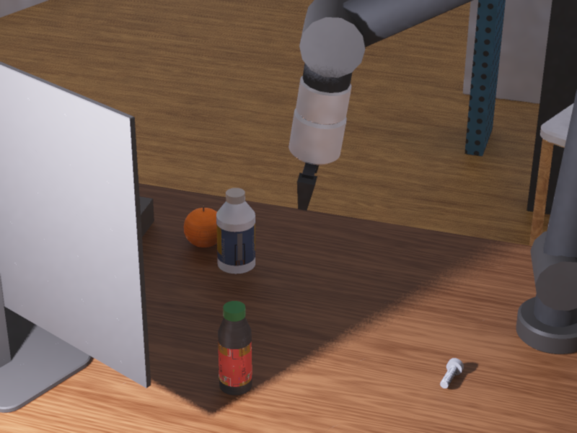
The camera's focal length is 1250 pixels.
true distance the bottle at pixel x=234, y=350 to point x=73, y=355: 26 cm
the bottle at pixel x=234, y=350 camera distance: 170 cm
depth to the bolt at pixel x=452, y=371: 176 cm
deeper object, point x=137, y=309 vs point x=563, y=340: Point x=563, y=340
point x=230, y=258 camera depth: 199 cm
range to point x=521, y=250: 207 cm
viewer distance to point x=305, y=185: 169 cm
